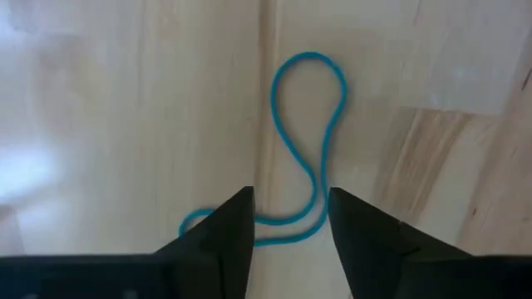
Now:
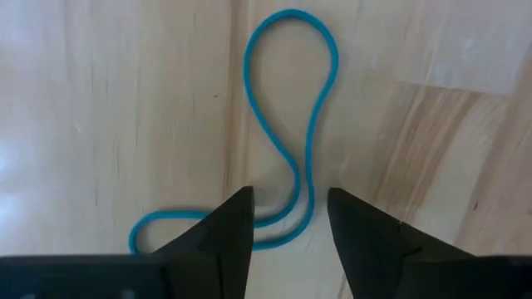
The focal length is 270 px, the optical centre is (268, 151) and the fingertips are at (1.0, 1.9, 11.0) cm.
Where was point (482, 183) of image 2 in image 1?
[479, 191]
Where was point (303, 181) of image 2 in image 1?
[319, 187]
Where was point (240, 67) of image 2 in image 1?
[268, 95]
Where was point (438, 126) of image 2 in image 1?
[436, 142]
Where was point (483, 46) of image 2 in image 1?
[472, 76]
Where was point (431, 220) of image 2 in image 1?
[433, 223]
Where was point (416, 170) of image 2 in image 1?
[417, 179]
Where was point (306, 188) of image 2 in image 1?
[321, 193]
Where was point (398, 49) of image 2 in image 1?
[398, 80]
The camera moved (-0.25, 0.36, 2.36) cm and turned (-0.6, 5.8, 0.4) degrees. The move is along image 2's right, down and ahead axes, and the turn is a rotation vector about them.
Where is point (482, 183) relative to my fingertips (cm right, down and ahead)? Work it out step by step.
Same point in image 1: (479, 191)
Lens distortion: small
Without the rotation = (479, 191) rotated by (0.6, -5.8, -0.4) degrees = (438, 184)
Disparity in x = 438 − 482 = -44 px
Pixels from centre = 438 − 268 = 170 px
Depth = (focal length × move right − pixels from centre × move ahead) / disparity = (270 × (-0.25) − 170 × 2.36) / (-44) = (-67.5 − 401.2) / (-44) = -468.7 / (-44) = 10.7 cm
Right of the camera = (x − centre x) × depth / focal length = (482 − 268) × 10.7 / 270 = 8.5 cm
Down from the camera = (y − centre y) × depth / focal length = (183 − 151) × 10.7 / 270 = 1.3 cm
From the fingertips = (right, down, depth) − fingertips = (8.5, 1.3, 10.7) − (1.0, 1.9, 11.0) = (7.5, -0.6, -0.3) cm
Between the fingers? no
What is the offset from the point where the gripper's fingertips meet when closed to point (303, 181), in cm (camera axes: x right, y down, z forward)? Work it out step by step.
Same point in image 1: (319, 187)
Lens distortion: small
Without the rotation = (319, 187) rotated by (0.6, -5.8, -0.4) degrees = (291, 183)
Disparity in x = 291 − 303 = -12 px
Pixels from centre = 291 − 268 = 23 px
Depth = (focal length × move right − pixels from centre × move ahead) / disparity = (270 × (-0.25) − 23 × 2.36) / (-12) = (-67.5 − 54.28) / (-12) = -121.78 / (-12) = 10.1 cm
Right of the camera = (x − centre x) × depth / focal length = (303 − 268) × 10.1 / 270 = 1.3 cm
Down from the camera = (y − centre y) × depth / focal length = (181 − 151) × 10.1 / 270 = 1.1 cm
From the fingertips = (right, down, depth) − fingertips = (1.3, 1.1, 10.1) − (1.0, 1.9, 11.0) = (0.3, -0.8, -0.9) cm
Between the fingers? yes
